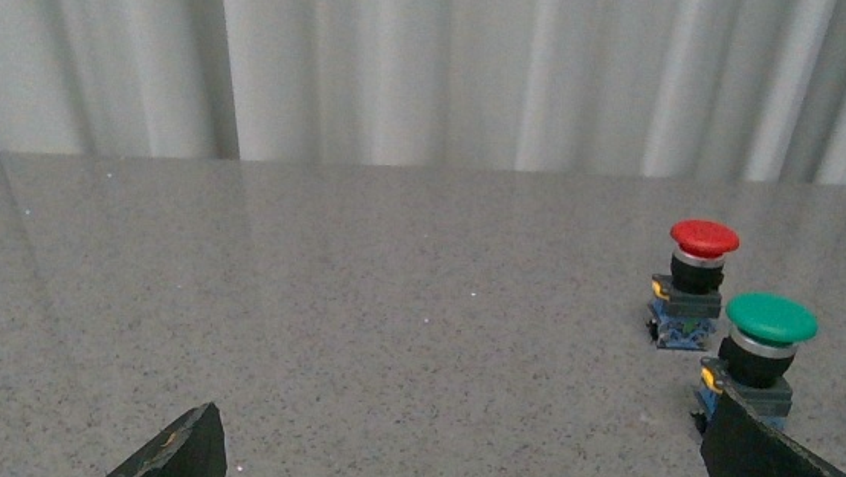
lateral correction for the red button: Right.
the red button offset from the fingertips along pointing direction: 24 centimeters.
